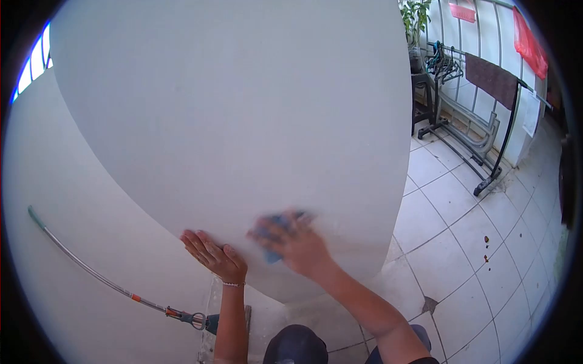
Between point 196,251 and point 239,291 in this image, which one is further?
point 239,291

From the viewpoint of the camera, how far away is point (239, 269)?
1.123 feet

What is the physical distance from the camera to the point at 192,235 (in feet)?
0.930

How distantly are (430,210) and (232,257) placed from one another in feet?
3.252

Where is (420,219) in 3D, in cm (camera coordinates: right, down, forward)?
(69.0, 20.0, 78.4)

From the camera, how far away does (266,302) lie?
837 millimetres

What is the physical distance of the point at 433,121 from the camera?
121.1 centimetres

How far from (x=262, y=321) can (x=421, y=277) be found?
0.811m

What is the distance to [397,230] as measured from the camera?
2.610ft

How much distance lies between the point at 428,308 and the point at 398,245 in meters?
0.356

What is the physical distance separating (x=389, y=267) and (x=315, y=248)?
2.017ft

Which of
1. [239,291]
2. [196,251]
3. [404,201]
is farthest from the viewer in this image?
[404,201]

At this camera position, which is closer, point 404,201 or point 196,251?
point 196,251

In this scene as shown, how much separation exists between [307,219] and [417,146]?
129.8 cm

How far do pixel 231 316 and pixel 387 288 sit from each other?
0.653 meters

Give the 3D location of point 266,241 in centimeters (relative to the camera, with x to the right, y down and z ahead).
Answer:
(-3.8, 10.4, 31.2)

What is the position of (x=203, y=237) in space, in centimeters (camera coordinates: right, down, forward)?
(-14.6, 9.6, 28.8)

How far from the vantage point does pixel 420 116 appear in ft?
3.722

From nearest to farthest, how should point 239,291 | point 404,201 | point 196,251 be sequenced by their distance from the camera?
1. point 196,251
2. point 239,291
3. point 404,201

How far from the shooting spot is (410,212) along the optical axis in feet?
2.751

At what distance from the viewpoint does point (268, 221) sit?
29.8 centimetres

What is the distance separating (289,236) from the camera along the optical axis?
31.2cm
